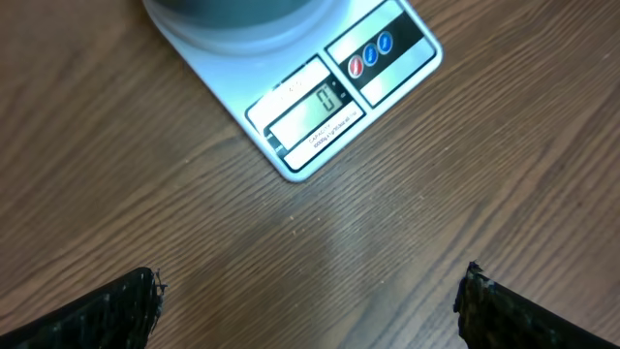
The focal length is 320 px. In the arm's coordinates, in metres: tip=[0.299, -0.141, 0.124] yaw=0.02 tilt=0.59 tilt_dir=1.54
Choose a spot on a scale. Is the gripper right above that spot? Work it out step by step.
Scale: at (306, 73)
Going straight down, the gripper lands at: (304, 246)
Offset right in the image ≈ 0.000 m
Offset up in the image ≈ 0.121 m
Image right, in the arm's axes = (cos(yaw), sin(yaw)) = (cos(0.02), sin(0.02)) = (1.000, 0.020)
Image up, in the arm's axes = (-sin(yaw), cos(yaw)) = (-0.020, 1.000)
Move = offset right × image right + offset up × image up = 0.000 × (1.000, 0.020) + 0.121 × (-0.020, 1.000) = (-0.002, 0.121) m
Goal = tip + move = (0.299, -0.141) + (-0.002, 0.121) = (0.297, -0.020) m
Distance to move = √((-0.002)² + 0.121²) = 0.121 m
Lined up (within 0.02 m)? 0.121 ≥ 0.02, so no
